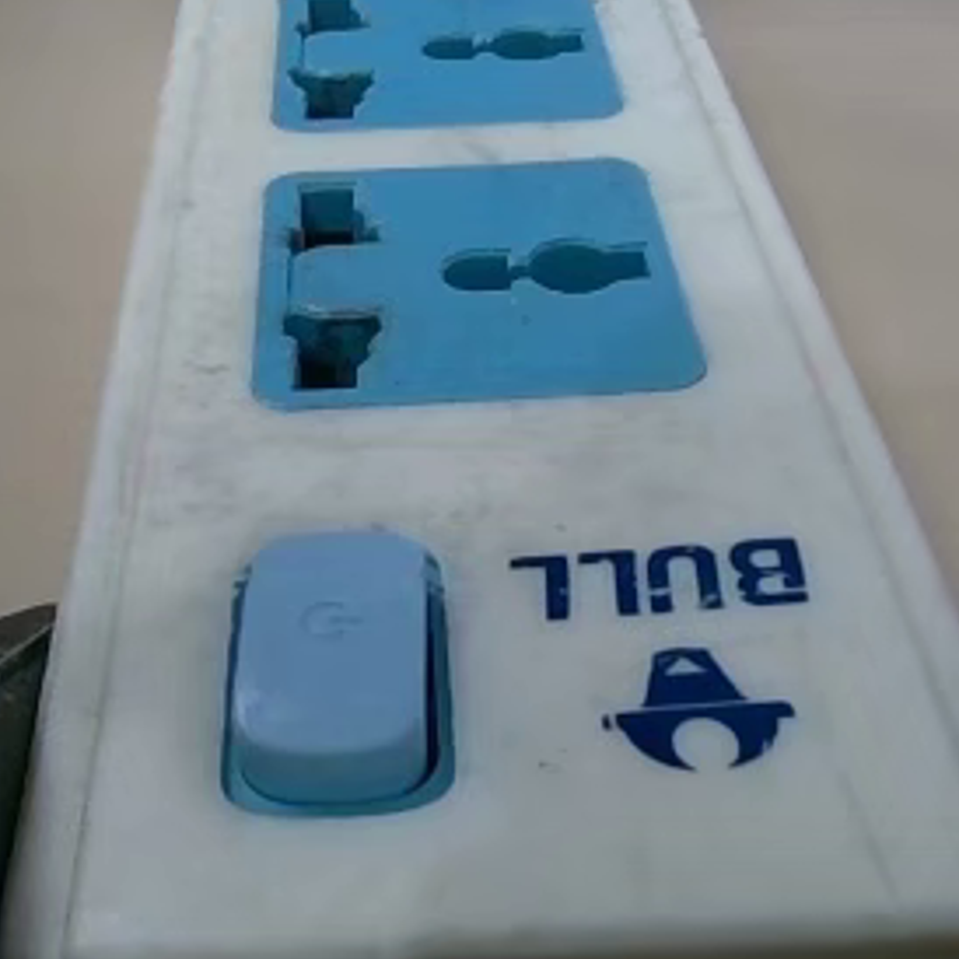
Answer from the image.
Width of the blue switch please.
Answer: 1.1 cm
